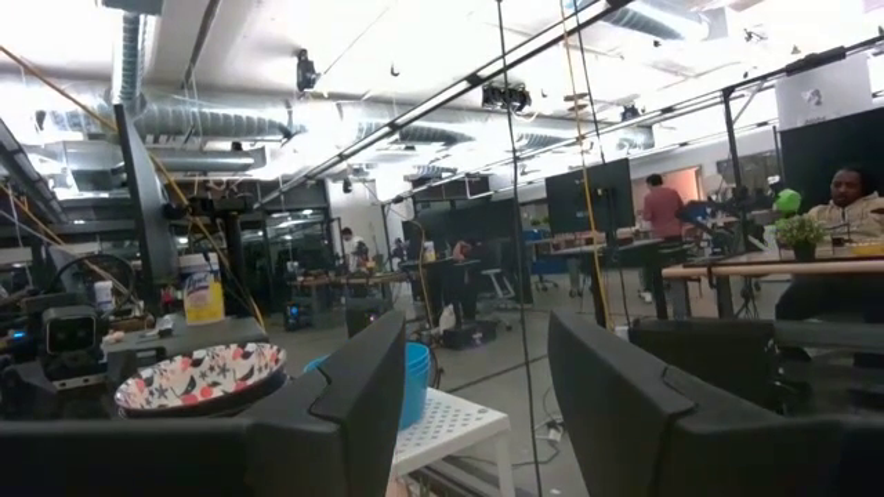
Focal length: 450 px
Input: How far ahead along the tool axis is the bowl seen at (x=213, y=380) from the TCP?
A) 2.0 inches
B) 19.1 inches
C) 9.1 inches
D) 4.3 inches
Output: C)
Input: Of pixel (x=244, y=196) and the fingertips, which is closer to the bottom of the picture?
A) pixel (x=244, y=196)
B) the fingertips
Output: B)
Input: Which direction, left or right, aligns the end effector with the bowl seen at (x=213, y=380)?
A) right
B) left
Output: B)
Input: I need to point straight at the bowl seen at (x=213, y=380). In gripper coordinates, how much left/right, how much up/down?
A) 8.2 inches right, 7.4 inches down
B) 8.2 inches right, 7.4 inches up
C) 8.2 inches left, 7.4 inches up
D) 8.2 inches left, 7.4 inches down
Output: D)
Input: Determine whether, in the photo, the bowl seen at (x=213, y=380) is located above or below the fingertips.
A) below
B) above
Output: A)
